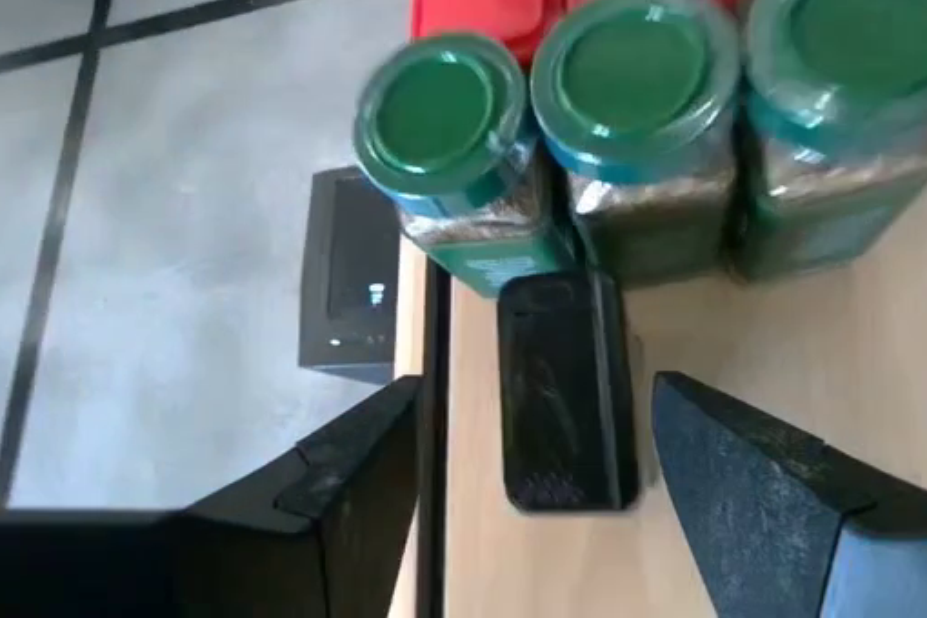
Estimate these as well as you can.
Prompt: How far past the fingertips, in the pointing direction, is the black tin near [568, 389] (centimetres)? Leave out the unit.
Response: 2.5

